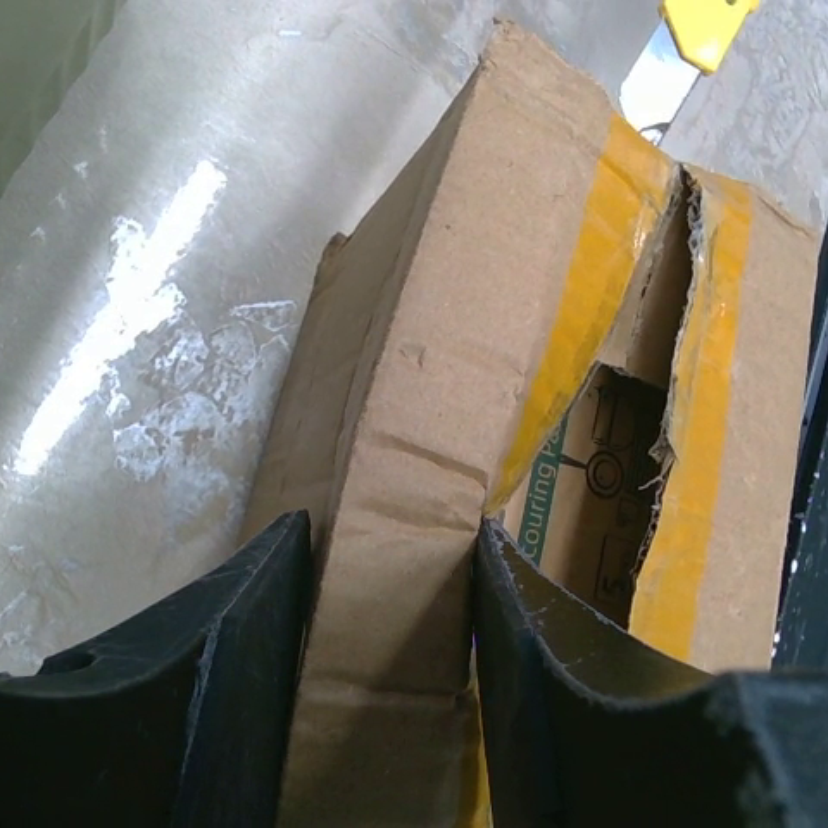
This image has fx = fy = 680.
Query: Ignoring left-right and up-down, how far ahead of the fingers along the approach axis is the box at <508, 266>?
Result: About 1.4 in
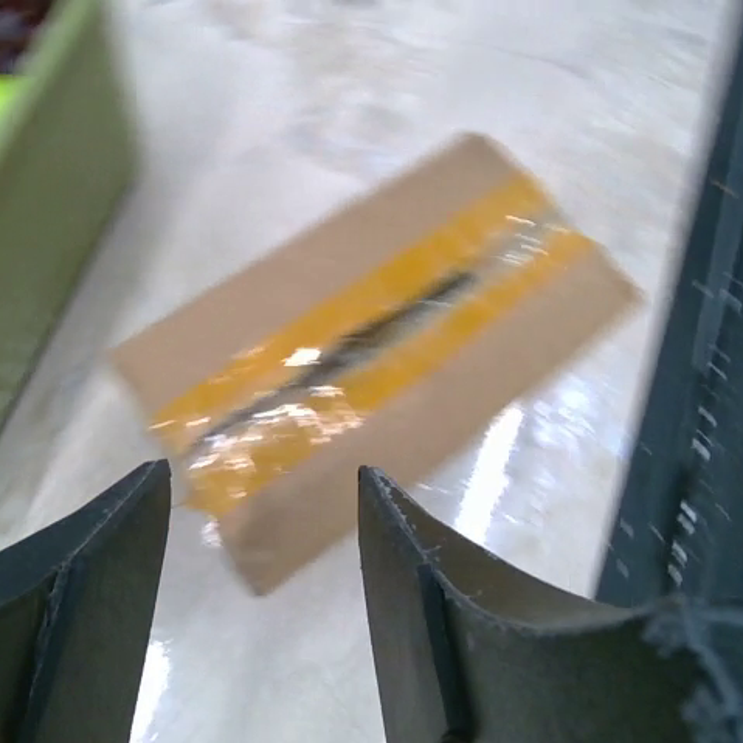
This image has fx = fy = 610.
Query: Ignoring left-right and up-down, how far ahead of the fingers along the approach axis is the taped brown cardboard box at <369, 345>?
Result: About 3.7 in
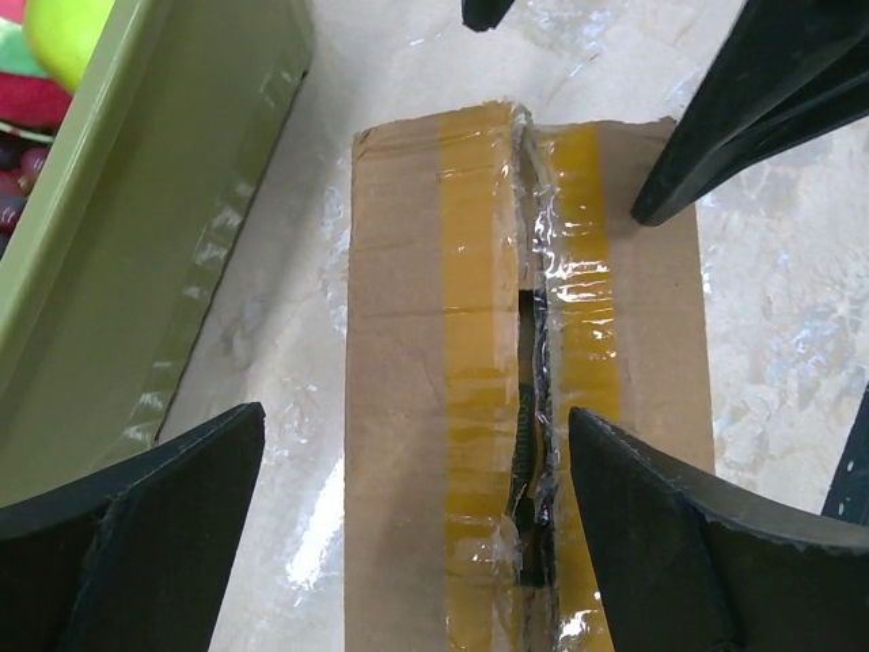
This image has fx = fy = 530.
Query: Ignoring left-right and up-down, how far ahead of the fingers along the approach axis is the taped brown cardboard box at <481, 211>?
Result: About 2.4 in
